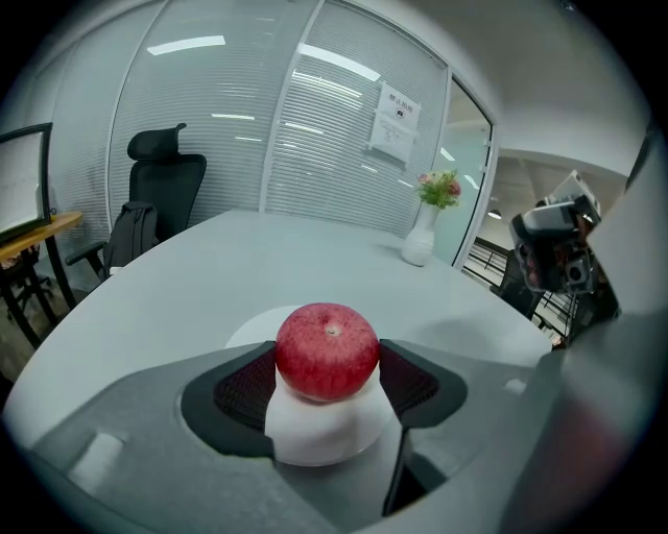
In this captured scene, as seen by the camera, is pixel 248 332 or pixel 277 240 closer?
pixel 248 332

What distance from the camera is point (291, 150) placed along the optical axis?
0.72 m

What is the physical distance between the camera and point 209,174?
0.64m

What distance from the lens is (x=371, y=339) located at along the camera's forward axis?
0.09m

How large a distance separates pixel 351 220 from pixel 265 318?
3.005 feet

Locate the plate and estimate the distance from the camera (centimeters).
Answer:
(249, 330), 14.6 centimeters

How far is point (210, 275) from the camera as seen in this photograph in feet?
0.73

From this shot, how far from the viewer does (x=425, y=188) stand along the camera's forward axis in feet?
1.33

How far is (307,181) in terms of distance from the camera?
81.6cm

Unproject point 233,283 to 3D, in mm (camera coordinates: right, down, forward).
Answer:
(-156, 29, 223)

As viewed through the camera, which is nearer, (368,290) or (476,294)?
(368,290)

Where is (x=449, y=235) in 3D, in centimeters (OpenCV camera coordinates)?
(123.8, -31.3, 144.0)

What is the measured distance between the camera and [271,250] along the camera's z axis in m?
0.37

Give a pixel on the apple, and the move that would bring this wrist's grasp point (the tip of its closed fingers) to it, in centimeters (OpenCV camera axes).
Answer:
(327, 348), offset (-1.1, -0.8, -3.2)

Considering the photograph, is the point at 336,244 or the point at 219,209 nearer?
the point at 336,244

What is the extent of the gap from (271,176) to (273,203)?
148mm

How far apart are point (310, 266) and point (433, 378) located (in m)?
0.30

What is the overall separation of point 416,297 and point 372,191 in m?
0.84

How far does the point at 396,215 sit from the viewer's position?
42.16 inches
